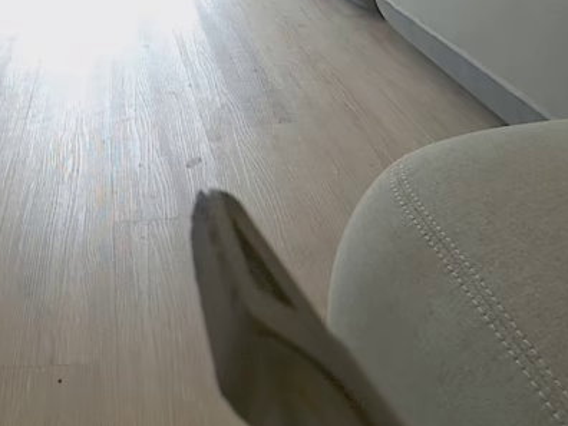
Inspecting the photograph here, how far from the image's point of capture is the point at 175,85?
1.531 meters

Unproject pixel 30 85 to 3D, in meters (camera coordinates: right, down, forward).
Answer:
(-0.566, -0.285, 1.560)

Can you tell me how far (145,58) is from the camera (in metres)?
1.678

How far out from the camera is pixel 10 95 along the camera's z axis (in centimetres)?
152.1

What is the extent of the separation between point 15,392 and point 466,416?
1.816 ft

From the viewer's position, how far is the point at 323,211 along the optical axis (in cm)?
111.8

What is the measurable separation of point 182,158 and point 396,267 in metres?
0.798

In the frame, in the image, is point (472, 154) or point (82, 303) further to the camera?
point (82, 303)

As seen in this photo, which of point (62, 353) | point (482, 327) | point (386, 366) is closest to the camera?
point (482, 327)

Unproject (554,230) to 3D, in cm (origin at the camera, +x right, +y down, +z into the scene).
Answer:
(13.9, 0.6, 45.4)

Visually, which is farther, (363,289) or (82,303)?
(82,303)

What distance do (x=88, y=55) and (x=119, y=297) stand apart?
0.954 m

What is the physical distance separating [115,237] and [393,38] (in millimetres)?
925

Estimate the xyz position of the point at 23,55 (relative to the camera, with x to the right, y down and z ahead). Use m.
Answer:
(-0.655, -0.401, 1.741)

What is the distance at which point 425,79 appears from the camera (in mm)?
1507

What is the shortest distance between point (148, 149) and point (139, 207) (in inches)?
7.54

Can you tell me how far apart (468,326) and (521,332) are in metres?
0.030

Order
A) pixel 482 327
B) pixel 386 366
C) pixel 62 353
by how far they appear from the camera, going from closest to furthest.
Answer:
pixel 482 327
pixel 386 366
pixel 62 353

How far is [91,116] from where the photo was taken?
141.3 cm

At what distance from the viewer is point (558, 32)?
107.2 centimetres

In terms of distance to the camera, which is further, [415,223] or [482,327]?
[415,223]

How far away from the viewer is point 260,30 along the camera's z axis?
5.911 ft

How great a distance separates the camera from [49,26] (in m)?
1.948
